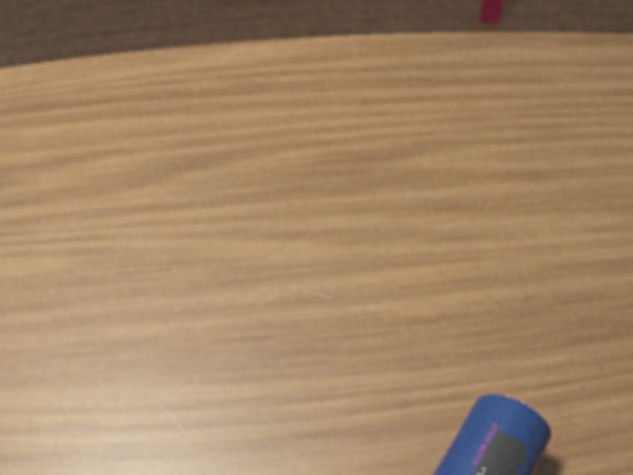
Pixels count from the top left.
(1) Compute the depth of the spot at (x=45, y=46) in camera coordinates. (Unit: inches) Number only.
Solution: 73
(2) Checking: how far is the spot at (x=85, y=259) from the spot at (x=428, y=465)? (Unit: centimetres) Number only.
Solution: 19
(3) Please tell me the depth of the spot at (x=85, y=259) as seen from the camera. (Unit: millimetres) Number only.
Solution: 326
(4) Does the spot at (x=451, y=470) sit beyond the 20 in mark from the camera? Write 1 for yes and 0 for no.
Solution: 0
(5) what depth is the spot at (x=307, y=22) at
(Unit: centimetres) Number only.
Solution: 188
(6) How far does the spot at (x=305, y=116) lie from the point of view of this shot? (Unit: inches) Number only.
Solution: 16
